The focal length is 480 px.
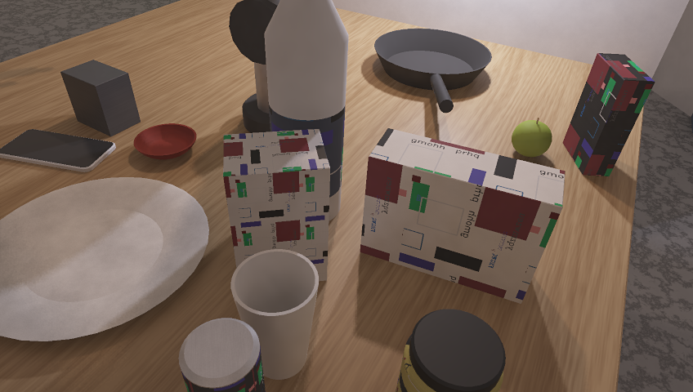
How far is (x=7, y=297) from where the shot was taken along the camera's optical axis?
1.613 ft

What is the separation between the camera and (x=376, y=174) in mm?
500

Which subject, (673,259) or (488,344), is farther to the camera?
(673,259)

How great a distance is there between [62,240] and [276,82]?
0.323 meters

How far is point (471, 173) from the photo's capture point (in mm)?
475

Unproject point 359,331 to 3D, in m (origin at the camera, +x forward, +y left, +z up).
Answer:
(0.491, -0.013, -0.139)

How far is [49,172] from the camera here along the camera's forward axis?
0.674 m

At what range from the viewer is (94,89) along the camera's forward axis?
27.68 inches

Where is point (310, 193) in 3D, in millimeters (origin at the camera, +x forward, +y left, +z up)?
(458, 34, 2)

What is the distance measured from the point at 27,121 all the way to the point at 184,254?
44.7cm

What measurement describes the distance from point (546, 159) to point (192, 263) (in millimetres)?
555

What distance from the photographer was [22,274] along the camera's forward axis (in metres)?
0.524

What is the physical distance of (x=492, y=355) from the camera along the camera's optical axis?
1.094 feet

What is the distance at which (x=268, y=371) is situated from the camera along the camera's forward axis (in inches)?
17.16

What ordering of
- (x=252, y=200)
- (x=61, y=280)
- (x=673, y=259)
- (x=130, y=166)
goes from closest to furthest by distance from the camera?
(x=252, y=200), (x=61, y=280), (x=130, y=166), (x=673, y=259)

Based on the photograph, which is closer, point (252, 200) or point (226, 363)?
point (226, 363)

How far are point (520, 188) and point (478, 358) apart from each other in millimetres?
192
